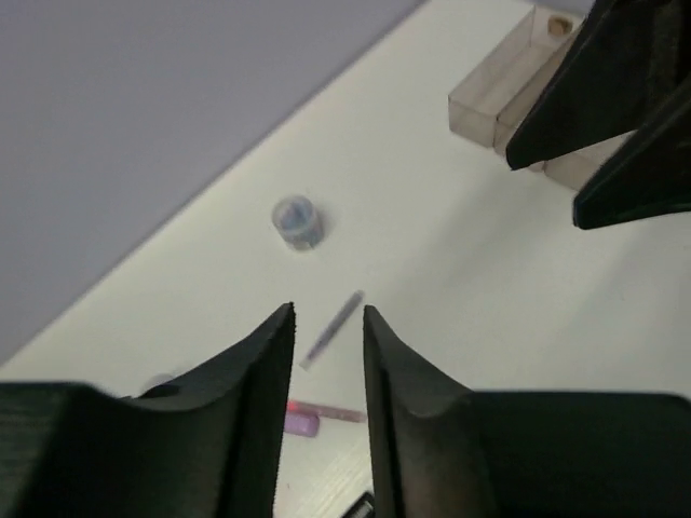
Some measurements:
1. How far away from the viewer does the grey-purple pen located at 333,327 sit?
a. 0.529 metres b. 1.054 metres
a
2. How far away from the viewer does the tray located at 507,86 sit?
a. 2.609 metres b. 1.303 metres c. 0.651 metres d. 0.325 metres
c
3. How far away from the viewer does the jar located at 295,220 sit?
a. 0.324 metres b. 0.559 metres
b
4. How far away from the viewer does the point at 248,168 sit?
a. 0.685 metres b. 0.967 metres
a
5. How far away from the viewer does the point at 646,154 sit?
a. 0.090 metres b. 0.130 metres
b
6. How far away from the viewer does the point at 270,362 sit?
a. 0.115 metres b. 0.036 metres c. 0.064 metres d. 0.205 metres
a
